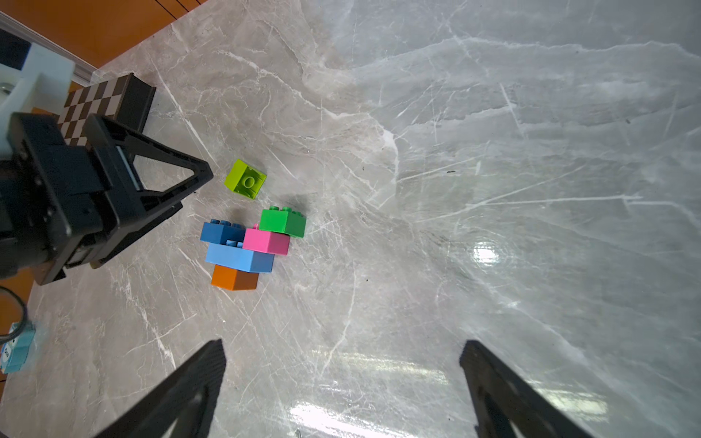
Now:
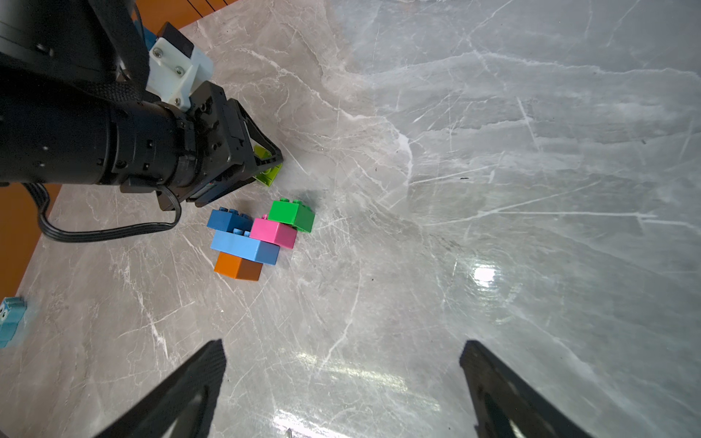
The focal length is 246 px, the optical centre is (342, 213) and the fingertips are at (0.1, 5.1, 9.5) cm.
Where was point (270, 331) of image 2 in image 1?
[272, 338]
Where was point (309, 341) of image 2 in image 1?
[310, 345]
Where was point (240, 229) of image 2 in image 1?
[233, 240]
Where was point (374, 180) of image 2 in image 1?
[362, 179]
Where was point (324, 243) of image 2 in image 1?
[317, 247]
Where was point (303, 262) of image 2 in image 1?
[299, 268]
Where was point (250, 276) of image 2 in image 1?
[247, 286]
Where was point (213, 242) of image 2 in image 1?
[208, 255]
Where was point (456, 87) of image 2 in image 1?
[438, 77]
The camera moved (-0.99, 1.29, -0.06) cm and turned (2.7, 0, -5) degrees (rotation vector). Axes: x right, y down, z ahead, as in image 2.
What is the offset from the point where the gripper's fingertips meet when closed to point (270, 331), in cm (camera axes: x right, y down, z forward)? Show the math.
Match in image 1: (272, 338)
Lens distortion: small, but non-square pixels can throw off triangulation
Depth by eye: about 23.9 cm
Right of the camera: about -7.0 cm
Down from the camera: about 10.7 cm
Offset = (right, down, depth) - fingertips = (-7.0, 10.7, 23.9) - (0.1, 5.1, 9.5) = (-7.1, 5.6, 14.4) cm
Between the fingers? no
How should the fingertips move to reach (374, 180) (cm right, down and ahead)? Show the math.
Match in image 1: (362, 179)
Lens distortion: small
Without the rotation = (362, 179) rotated by (-2.7, 0, 5) degrees = (364, 193)
Shift in y = 193 - 180 = 13 px
Pixels from centre = 193 - 213 = -20 px
Depth = (focal length * move down - pixels from centre * move ahead) / shift = (246 * 1.29 - (-20) * (-0.06)) / 13 = (317.34 - 1.2) / 13 = 316.14 / 13 = 24.3 cm
Right of the camera: about 3.1 cm
Down from the camera: about -3.1 cm
Offset = (right, down, depth) - fingertips = (3.1, -3.1, 24.3) - (0.1, 5.1, 9.5) = (3.0, -8.2, 14.8) cm
Between the fingers? no
